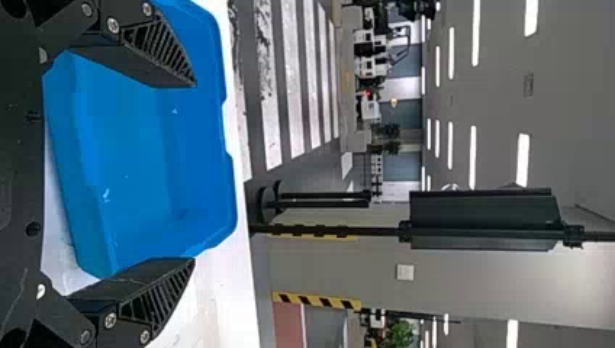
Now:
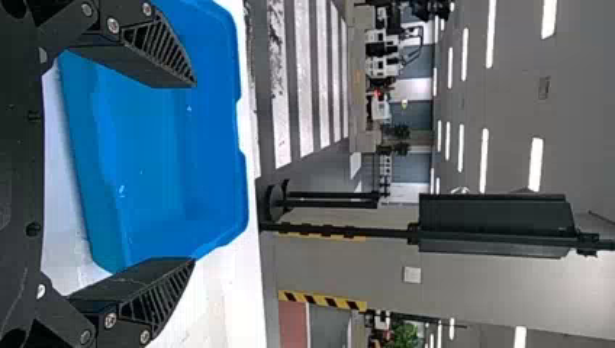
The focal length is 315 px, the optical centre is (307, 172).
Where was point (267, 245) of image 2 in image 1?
[260, 247]
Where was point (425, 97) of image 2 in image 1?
[414, 96]
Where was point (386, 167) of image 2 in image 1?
[377, 166]
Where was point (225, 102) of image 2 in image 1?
[211, 104]
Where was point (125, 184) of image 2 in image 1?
[109, 188]
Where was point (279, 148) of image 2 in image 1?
[269, 150]
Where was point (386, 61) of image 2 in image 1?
[374, 61]
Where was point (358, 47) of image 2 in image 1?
[347, 47]
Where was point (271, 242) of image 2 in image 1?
[264, 244]
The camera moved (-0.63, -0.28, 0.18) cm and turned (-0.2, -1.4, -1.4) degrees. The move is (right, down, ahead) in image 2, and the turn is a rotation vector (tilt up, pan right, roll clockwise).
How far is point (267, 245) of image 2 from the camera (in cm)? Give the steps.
Match in image 1: (260, 247)
Lens distortion: small
Corrected for the turn = (260, 247) rotated by (0.2, 1.4, 1.4) degrees = (266, 245)
Disparity in x = 266 - 267 = -1 px, too small to triangulate
Estimated depth ≈ 260.6 cm
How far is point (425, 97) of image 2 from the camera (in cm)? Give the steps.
Match in image 1: (414, 96)
Lens distortion: small
Corrected for the turn = (414, 96) rotated by (0.2, 1.4, 1.4) degrees = (425, 97)
Disparity in x = 425 - 425 = 0 px, too small to triangulate
Estimated depth ≈ 1144.4 cm
